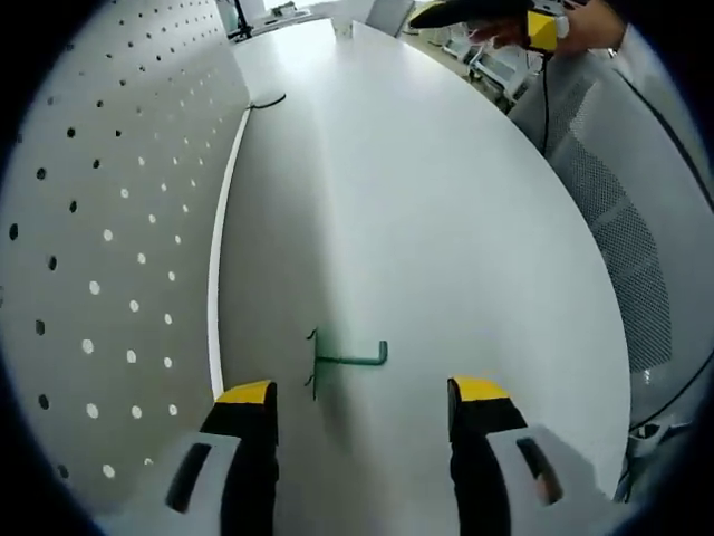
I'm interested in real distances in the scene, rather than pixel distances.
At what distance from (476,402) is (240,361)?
0.140 m

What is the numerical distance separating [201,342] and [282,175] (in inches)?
6.08

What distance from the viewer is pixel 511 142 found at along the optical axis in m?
0.203

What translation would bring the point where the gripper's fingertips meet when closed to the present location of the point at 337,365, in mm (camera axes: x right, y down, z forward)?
(-11, 5, 8)

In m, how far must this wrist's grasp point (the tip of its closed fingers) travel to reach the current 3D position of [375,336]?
0.022

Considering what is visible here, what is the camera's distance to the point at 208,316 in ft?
0.456

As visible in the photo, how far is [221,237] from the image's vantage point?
6.81 inches

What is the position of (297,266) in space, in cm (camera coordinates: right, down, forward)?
(-4.3, -0.4, 15.8)

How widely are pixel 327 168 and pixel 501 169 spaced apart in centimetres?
16.7

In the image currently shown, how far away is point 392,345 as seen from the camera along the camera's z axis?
13.5 cm

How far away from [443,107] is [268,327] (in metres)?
0.306

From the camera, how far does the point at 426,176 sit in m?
0.182

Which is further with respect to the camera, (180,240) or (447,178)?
(447,178)

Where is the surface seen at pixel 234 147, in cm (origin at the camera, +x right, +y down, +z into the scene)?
(-14.4, -14.3, 21.6)

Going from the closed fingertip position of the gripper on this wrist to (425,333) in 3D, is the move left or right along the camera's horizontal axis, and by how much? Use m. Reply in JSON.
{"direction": "right", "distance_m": 0.042}

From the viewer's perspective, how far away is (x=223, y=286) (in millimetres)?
156

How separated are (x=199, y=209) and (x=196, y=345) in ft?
0.330

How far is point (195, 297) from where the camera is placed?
130mm

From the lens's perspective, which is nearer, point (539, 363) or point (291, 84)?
point (539, 363)

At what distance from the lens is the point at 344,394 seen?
0.125 meters

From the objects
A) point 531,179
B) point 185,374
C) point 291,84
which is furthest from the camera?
point 291,84

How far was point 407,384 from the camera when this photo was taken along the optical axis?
0.125 metres

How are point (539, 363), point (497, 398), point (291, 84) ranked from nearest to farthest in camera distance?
point (497, 398) → point (539, 363) → point (291, 84)

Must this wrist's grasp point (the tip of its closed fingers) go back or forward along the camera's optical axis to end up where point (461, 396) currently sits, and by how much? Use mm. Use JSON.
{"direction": "back", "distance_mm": 41}

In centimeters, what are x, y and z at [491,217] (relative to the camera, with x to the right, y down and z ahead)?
(10.5, -4.4, 16.4)

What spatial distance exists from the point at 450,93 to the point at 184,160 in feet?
1.105
